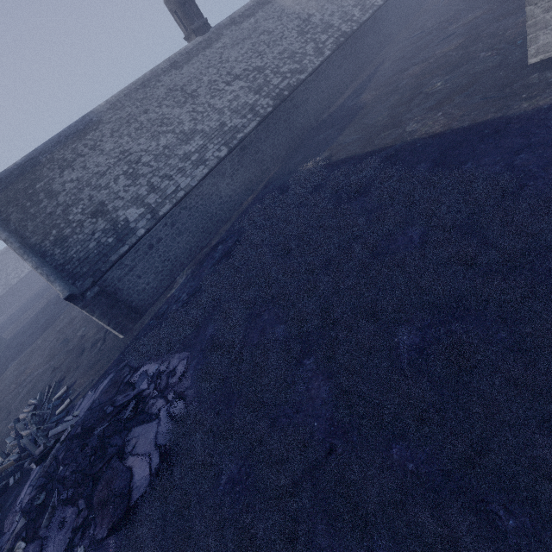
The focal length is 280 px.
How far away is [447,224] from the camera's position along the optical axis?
690 cm

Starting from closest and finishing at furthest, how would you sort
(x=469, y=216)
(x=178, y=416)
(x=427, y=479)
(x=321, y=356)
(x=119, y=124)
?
(x=427, y=479)
(x=321, y=356)
(x=469, y=216)
(x=178, y=416)
(x=119, y=124)

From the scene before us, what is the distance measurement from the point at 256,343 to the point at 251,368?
2.52 ft

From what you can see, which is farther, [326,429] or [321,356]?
[321,356]

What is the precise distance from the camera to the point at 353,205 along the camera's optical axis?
10.3 meters

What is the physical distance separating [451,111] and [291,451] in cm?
1314

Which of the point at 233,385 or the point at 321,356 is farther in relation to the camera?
the point at 233,385

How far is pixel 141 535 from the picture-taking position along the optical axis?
581 centimetres

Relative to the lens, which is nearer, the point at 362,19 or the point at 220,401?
the point at 220,401

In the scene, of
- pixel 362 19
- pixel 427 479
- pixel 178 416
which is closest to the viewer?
pixel 427 479

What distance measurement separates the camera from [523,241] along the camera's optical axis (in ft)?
17.1

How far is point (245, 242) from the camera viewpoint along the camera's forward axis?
12.6m

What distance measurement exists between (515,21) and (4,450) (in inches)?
1234

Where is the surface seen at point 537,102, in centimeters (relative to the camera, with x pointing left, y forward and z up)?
(-797, 841, 529)

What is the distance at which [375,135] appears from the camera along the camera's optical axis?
43.9ft

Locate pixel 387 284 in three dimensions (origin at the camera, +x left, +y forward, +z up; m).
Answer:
(-2.64, 6.54, -0.19)

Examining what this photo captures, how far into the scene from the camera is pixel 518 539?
323 centimetres

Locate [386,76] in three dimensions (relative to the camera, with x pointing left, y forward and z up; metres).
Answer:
(-7.60, 18.92, 13.69)

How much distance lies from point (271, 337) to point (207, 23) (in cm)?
2590

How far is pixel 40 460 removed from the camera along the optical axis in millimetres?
9695

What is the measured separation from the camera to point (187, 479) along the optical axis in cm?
596

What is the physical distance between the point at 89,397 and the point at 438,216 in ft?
47.2

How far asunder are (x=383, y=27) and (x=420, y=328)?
30.6 m
